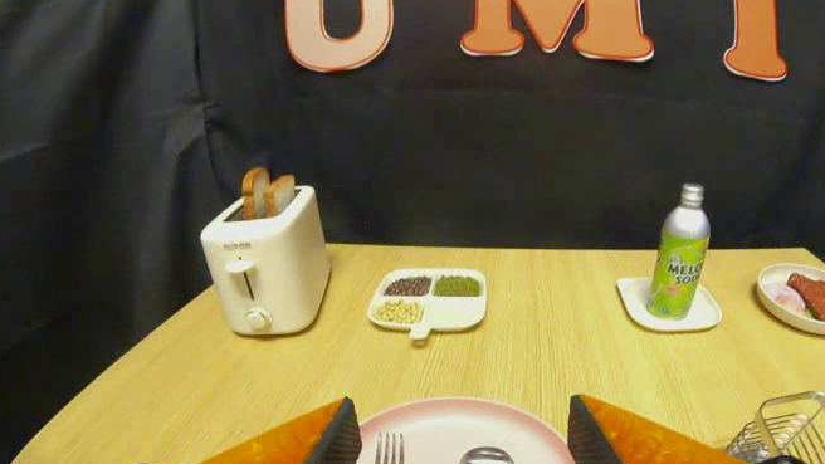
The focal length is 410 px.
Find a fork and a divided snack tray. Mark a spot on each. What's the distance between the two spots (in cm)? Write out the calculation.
Fork: at (389, 441), depth ≈ 31.0 cm
Divided snack tray: at (434, 312), depth ≈ 51.0 cm
Offset across the image ≈ 9.7 cm
Depth offset = 51.0 - 31.0 = 20.0 cm
Total distance = sqrt(offset across the image^2 + depth offset^2) = sqrt(9.7^2 + 20.0^2) = 22.2 cm
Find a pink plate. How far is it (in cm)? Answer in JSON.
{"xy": [445, 425], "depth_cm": 33.3}
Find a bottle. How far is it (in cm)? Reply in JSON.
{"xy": [686, 230], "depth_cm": 41.9}
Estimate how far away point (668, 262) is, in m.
0.444
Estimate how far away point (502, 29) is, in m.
0.655
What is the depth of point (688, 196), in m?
0.417
